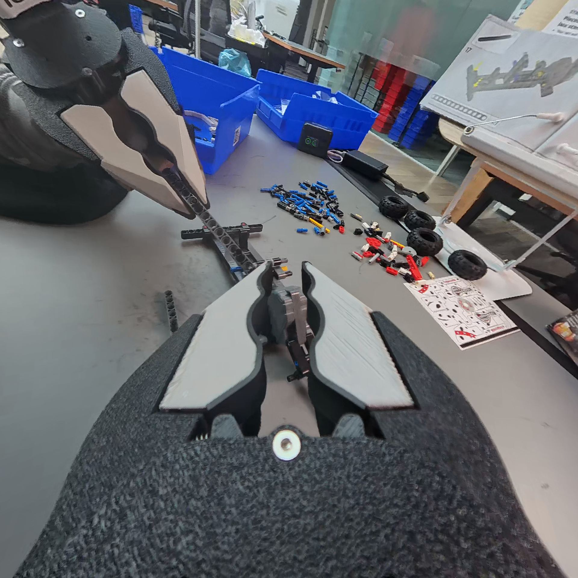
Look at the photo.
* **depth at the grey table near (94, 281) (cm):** 21.8
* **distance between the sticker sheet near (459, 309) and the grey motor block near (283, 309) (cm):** 27.6
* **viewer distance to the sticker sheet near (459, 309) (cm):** 33.2
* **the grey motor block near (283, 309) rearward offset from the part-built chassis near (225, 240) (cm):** 2.9
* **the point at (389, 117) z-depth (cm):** 455.4
